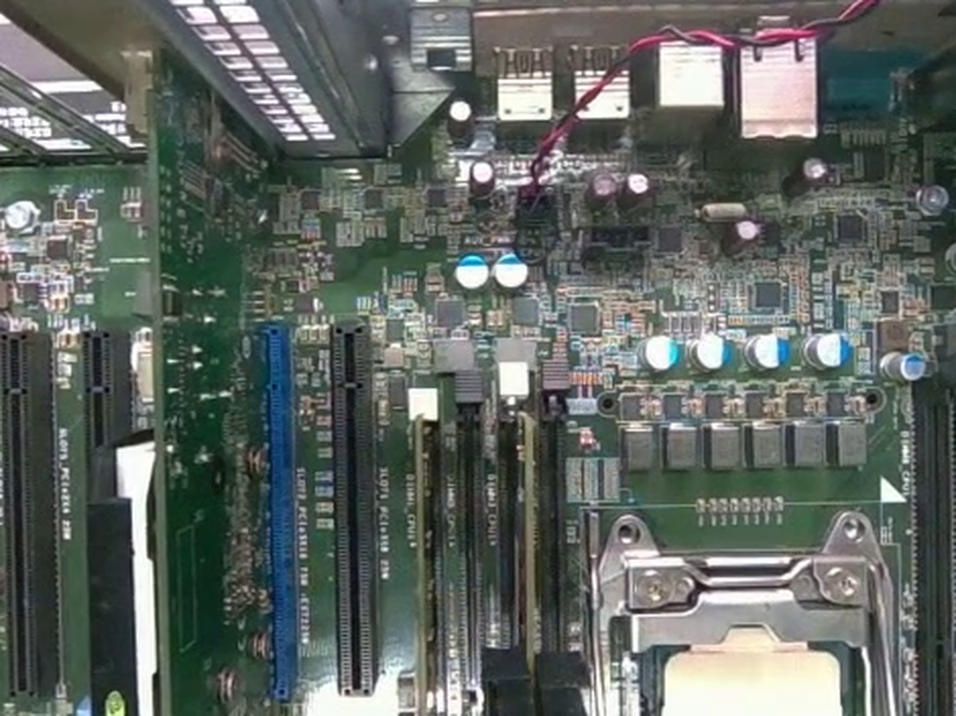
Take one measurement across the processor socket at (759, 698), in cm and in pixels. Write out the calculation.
Real size ≈ 4.3 cm
Edge pixels: (663, 700), (840, 697)
Size in the image = √((840 - 663)² + (700 - 697)²) = 177 px
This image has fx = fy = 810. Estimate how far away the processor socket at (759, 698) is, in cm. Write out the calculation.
Distance = focal length × real size / size in the image = 810 × 4.3 / 177 = 19.7 cm
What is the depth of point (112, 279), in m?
0.20
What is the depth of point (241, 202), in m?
0.17
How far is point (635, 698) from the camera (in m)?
0.20
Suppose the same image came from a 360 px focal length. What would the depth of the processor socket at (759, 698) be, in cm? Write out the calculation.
Distance = focal length × real size / size in the image = 360 × 4.3 / 177 = 8.7 cm
